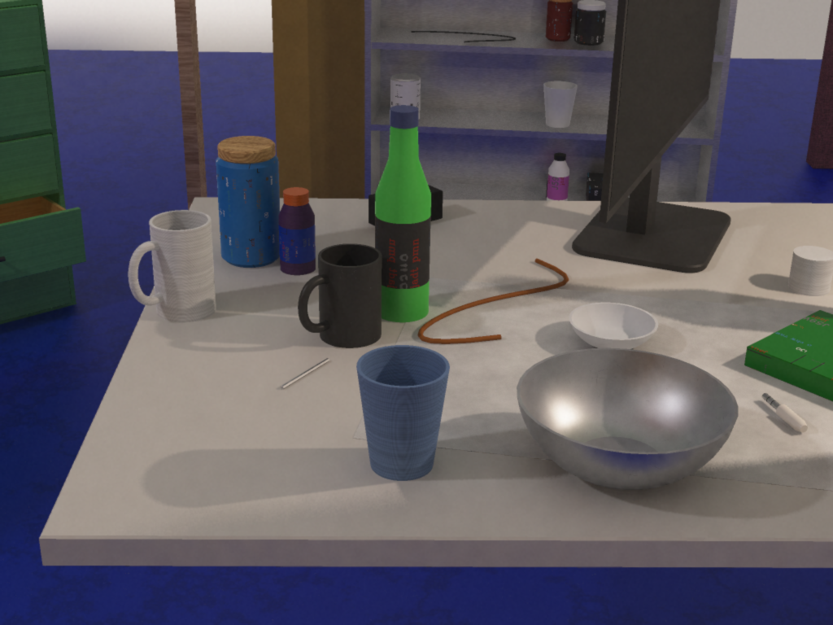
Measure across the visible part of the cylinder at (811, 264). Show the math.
Real size ≈ 5.9 cm
Endpoints: (807, 294), (815, 246)
Size in pixels = √((815 - 807)² + (294 - 246)²) = 49 px
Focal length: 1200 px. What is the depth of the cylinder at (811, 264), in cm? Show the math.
Distance from the camera = focal length · real size / size in pixels = 1200 · 5.9 / 49 = 144.5 cm
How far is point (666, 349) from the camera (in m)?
1.26
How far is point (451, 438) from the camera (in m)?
1.09
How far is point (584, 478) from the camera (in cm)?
99.6
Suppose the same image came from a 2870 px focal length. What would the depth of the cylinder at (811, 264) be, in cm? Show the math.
Distance from the camera = focal length · real size / size in pixels = 2870 · 5.9 / 49 = 345.6 cm
